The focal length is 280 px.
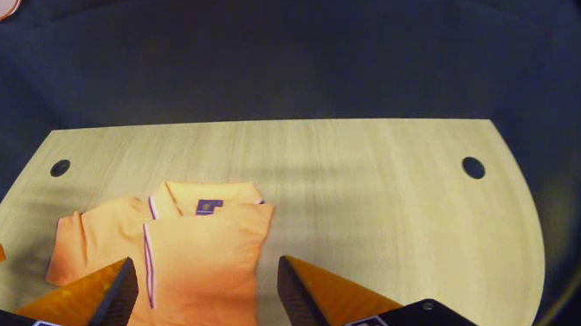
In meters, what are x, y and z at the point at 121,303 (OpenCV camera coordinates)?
(-0.073, 0.079, 0.098)

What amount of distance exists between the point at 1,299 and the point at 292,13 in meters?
0.751

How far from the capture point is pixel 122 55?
1.242 ft

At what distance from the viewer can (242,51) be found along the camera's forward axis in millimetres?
403

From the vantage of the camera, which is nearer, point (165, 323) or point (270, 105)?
point (165, 323)

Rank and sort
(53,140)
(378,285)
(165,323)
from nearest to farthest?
(165,323) → (378,285) → (53,140)

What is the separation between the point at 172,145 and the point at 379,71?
43.1cm

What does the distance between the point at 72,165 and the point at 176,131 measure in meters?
0.263

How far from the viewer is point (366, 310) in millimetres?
98

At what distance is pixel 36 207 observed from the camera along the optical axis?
38.4 cm

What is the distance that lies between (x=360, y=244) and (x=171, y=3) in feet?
1.545

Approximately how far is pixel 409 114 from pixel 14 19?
0.809 m

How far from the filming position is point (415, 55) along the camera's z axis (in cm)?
41.1

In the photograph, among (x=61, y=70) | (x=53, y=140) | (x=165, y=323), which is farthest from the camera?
(x=53, y=140)

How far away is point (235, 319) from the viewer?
291 mm

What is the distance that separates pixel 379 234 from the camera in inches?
15.10

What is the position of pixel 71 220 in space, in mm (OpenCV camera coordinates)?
(-370, 126, 364)

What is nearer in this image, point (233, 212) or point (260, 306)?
point (260, 306)

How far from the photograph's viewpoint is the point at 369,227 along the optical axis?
0.393 m

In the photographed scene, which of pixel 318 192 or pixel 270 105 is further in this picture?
pixel 270 105

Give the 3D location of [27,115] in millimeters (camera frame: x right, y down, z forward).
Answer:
(-653, -137, 457)

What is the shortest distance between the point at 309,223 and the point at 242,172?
15.7 cm

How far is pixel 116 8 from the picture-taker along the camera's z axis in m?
0.294
